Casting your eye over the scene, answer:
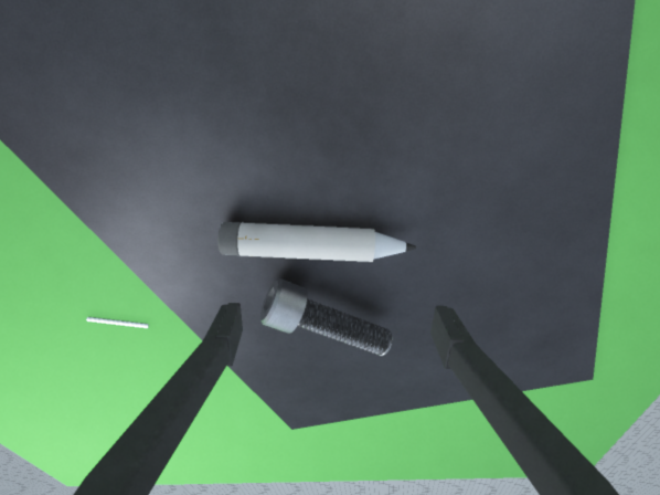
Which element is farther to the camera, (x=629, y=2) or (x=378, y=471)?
(x=378, y=471)

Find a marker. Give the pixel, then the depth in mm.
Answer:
(307, 242), 208 mm

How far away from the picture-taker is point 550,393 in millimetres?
345

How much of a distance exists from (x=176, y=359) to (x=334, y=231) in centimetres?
19.7

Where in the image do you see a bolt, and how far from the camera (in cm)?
[320,318], 24.4 cm

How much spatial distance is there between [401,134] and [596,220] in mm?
128

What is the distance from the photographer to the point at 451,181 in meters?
0.202

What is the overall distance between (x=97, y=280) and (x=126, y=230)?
57 millimetres

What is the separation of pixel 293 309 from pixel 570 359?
0.236m

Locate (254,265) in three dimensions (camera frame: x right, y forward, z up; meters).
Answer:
(-0.049, 0.243, -0.012)

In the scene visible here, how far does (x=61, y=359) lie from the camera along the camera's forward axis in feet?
1.038

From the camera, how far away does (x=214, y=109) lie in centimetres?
17.8

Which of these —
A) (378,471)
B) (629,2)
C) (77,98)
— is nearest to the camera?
(629,2)

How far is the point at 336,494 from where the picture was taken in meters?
2.486

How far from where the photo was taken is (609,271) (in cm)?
24.6

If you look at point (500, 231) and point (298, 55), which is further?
point (500, 231)

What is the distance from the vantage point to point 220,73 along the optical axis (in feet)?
0.550

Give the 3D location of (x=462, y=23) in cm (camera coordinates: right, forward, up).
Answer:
(5.4, 15.5, 9.1)

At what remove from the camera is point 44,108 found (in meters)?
0.178
